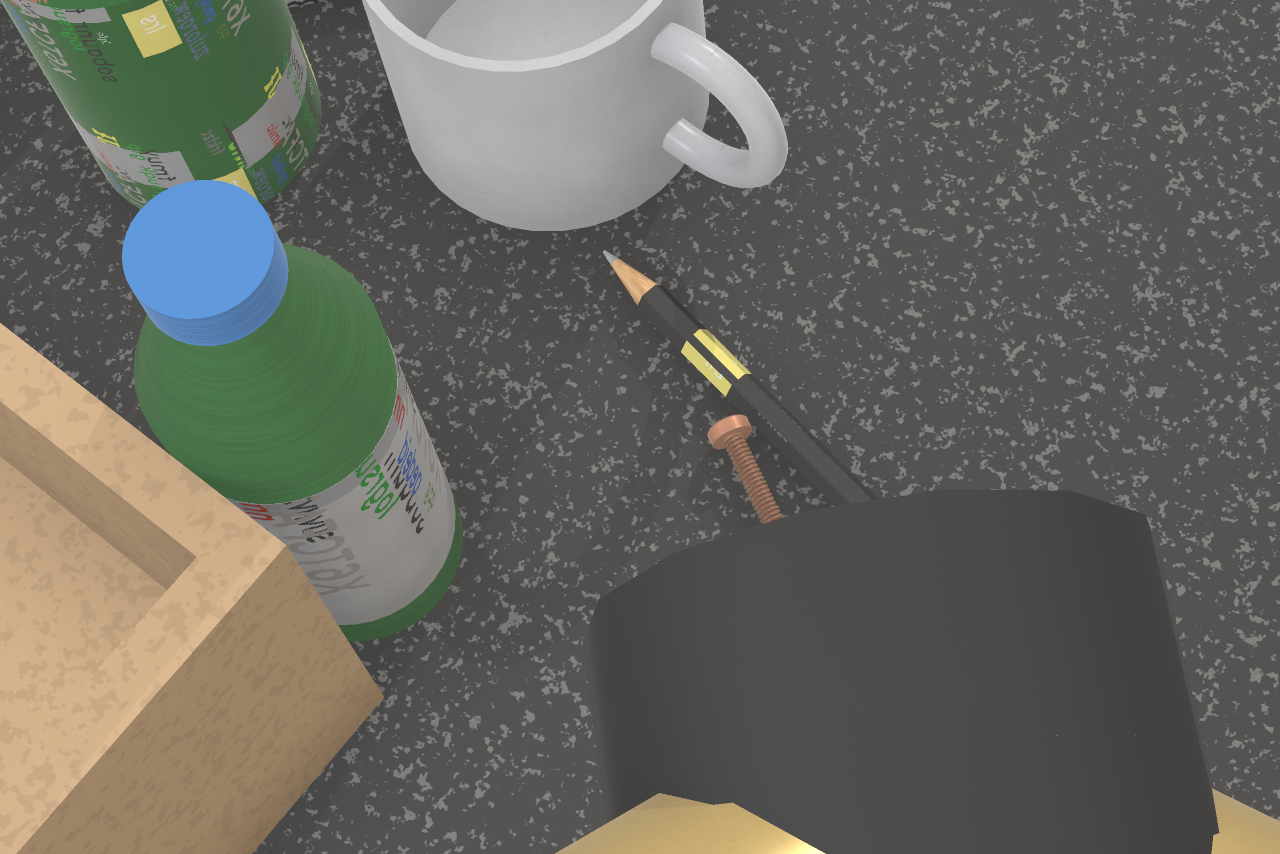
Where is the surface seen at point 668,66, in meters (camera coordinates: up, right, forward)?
(0.092, 0.007, 0.603)

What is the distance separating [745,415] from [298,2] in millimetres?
182

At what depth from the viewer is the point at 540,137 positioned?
0.601 metres

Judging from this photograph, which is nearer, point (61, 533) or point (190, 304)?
point (190, 304)

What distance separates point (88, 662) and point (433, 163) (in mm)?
161

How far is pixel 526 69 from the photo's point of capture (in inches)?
22.46

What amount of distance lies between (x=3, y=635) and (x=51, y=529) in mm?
31

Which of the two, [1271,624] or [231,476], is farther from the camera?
[1271,624]

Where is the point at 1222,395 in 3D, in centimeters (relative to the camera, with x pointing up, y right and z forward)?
(0.8, 15.3, 61.9)

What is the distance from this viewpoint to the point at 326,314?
487 millimetres

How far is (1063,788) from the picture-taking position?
1.180ft

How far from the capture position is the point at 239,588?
490 millimetres

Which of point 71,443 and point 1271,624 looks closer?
point 71,443

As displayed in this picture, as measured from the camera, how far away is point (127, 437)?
0.505 meters

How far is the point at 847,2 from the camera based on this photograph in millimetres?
671

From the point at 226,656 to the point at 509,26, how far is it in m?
0.240

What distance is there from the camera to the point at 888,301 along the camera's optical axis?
2.085 feet
